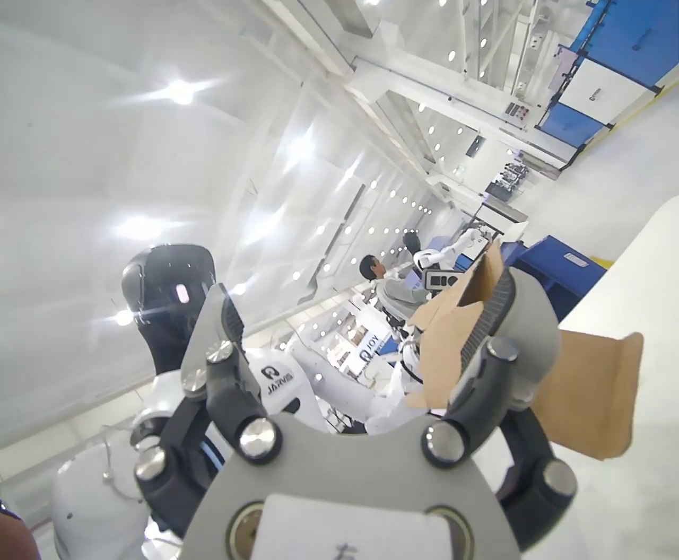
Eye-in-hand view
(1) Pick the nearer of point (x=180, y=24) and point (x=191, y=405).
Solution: point (x=191, y=405)
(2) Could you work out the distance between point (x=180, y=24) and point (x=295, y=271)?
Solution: approximately 4.44 meters
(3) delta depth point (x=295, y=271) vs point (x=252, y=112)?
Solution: approximately 2.30 meters
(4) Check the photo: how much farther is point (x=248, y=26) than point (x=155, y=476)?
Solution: approximately 2.97 meters
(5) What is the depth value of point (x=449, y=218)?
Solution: approximately 7.44 meters
